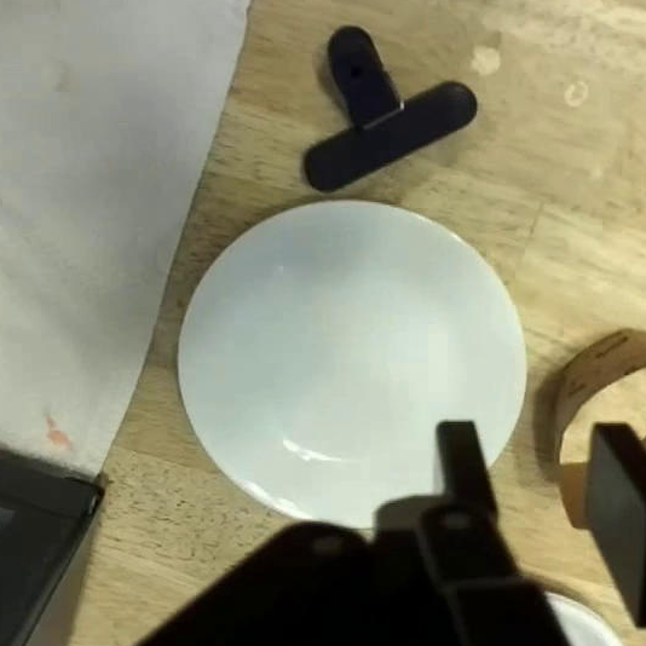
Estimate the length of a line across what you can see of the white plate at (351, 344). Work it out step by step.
Actual span ≈ 17.0 cm
Edge pixels: (197, 436), (498, 278)
Span in the image = √((498 − 197)² + (436 − 278)²) = 340 px
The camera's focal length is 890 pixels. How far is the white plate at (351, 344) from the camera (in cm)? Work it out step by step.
Depth = focal length × actual span / span in the image = 890 × 17.0 / 340 = 44.5 cm
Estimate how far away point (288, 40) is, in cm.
40.0
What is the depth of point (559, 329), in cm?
44.7
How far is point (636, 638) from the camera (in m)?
0.514
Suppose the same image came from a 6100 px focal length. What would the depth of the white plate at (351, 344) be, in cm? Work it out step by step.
Depth = focal length × actual span / span in the image = 6100 × 17.0 / 340 = 305.0 cm
